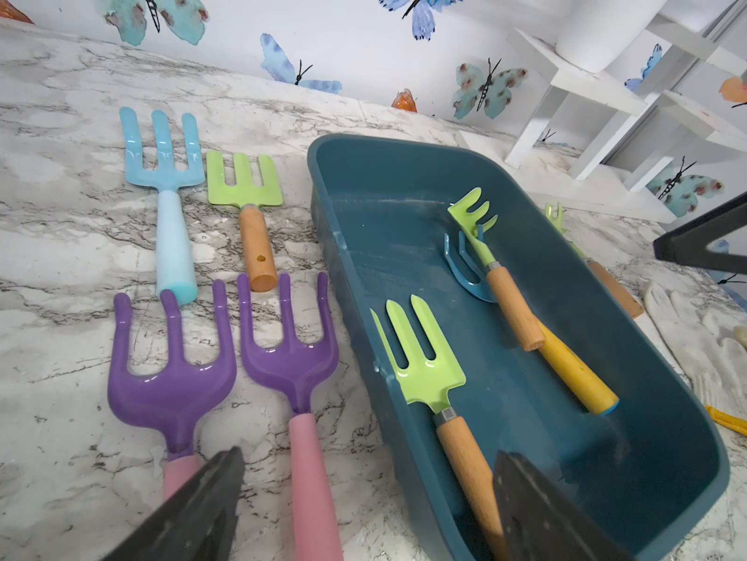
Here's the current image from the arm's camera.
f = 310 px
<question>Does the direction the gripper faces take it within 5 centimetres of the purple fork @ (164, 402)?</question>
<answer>no</answer>
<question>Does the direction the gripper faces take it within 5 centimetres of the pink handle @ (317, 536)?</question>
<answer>no</answer>
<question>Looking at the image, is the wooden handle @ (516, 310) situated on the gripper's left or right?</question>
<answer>right</answer>
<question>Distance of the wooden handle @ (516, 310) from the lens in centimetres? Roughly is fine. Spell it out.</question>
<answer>twenty-nine centimetres</answer>
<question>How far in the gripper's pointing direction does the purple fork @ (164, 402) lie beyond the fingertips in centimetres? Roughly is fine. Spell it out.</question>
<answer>eight centimetres</answer>
